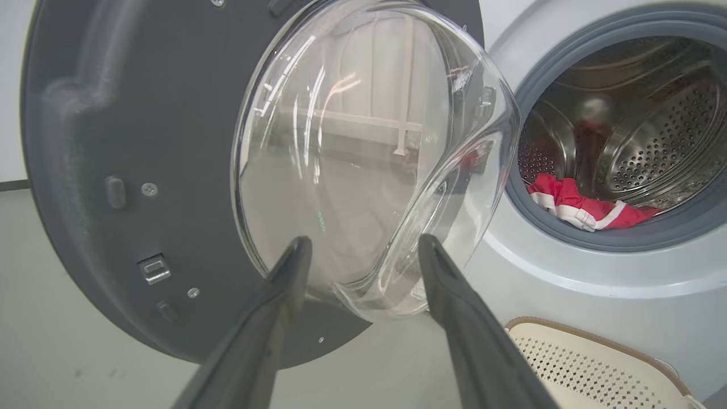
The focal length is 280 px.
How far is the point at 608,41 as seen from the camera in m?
0.331

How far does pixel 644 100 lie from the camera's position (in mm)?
542

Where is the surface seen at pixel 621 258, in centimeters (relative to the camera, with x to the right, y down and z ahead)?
(41.2, 9.7, 42.4)

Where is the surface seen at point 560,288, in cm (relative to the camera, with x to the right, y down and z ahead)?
(34.6, 16.0, 47.6)

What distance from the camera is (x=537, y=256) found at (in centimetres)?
49.2

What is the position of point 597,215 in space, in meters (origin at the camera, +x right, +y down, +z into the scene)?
(0.398, 0.030, 0.456)

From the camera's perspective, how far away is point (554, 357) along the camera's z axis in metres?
0.514

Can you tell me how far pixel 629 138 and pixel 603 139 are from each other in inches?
1.85

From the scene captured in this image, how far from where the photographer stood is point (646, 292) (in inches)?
16.22

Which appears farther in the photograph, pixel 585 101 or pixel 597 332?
pixel 585 101

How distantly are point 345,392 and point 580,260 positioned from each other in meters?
0.478

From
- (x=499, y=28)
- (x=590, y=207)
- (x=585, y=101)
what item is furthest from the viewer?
(x=585, y=101)

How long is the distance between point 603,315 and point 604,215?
17.3 cm

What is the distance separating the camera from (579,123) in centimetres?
62.0

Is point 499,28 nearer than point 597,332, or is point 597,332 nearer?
point 499,28

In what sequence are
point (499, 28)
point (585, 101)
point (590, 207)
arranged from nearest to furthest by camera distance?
point (499, 28) < point (590, 207) < point (585, 101)

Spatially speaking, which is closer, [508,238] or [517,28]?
[517,28]

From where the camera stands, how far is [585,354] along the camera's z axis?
48.3cm

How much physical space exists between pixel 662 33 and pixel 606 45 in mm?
57

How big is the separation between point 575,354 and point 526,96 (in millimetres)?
473

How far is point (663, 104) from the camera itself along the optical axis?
20.81 inches

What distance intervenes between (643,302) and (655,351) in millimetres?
106

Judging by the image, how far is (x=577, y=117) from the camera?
61.7 centimetres
